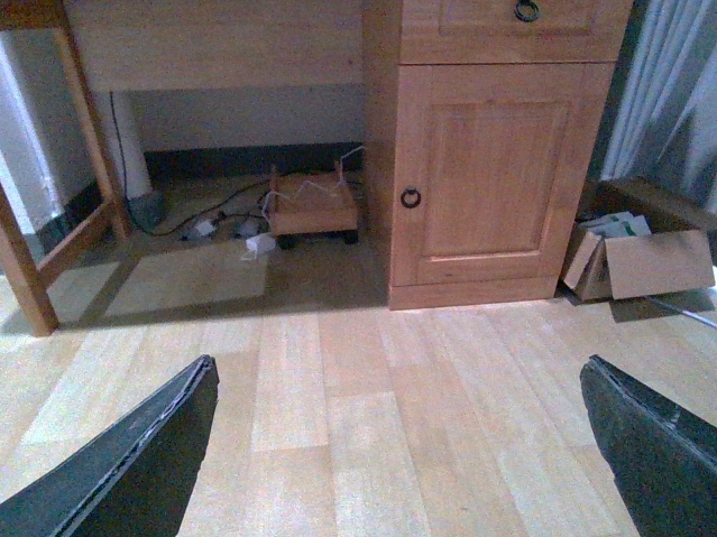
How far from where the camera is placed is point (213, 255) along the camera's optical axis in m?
1.306

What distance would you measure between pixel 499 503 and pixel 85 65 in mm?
1318

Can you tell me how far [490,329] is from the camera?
0.987 m

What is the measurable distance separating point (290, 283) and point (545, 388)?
2.151 feet

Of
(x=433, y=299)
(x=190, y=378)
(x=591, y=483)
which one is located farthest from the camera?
(x=433, y=299)

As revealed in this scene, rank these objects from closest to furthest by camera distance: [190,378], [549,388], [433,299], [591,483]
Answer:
[190,378]
[591,483]
[549,388]
[433,299]

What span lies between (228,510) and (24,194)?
948mm

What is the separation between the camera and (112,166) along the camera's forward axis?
1293mm

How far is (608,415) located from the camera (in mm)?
90

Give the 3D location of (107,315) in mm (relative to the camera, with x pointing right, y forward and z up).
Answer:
(-595, 1050, -112)

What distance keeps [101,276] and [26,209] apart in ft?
0.773

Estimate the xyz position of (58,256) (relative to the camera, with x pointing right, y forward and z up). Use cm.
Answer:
(-72.0, 106.6, 3.0)

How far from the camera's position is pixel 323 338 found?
97.3cm

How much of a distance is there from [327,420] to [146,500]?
2.420 feet

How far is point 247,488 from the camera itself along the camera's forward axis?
26.15 inches

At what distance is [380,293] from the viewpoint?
112.0cm

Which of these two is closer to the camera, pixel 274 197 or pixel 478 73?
pixel 478 73

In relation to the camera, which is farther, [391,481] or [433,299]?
[433,299]

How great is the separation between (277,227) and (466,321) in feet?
2.041

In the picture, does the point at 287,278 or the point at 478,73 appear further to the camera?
the point at 287,278

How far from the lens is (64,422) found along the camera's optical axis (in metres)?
0.767

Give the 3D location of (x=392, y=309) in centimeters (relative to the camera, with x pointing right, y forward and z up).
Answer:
(7.9, 105.4, -9.8)

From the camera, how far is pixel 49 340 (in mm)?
968
